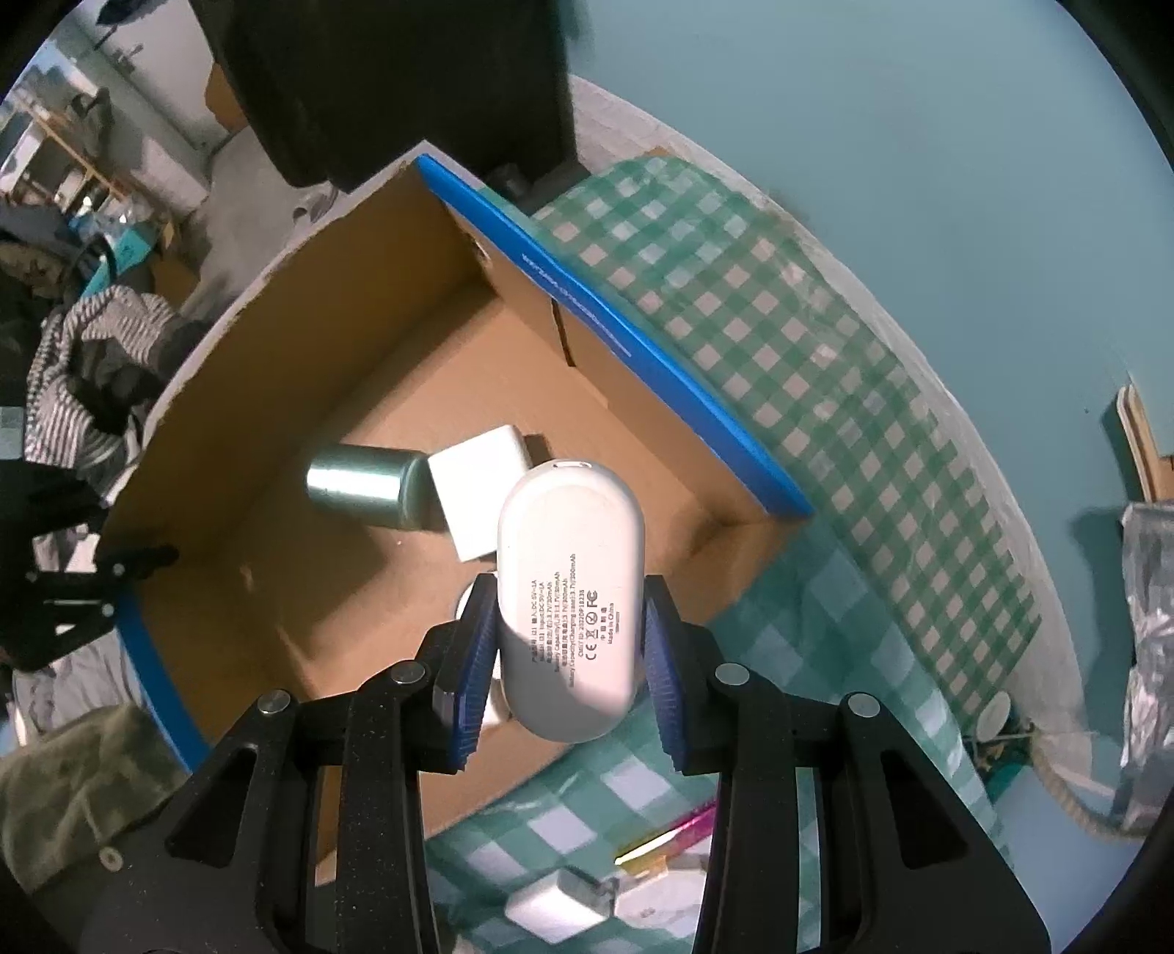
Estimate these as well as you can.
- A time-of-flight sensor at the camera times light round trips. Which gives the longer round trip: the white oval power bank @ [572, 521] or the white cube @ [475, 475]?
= the white cube
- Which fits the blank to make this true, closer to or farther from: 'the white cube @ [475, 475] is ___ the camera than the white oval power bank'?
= farther from
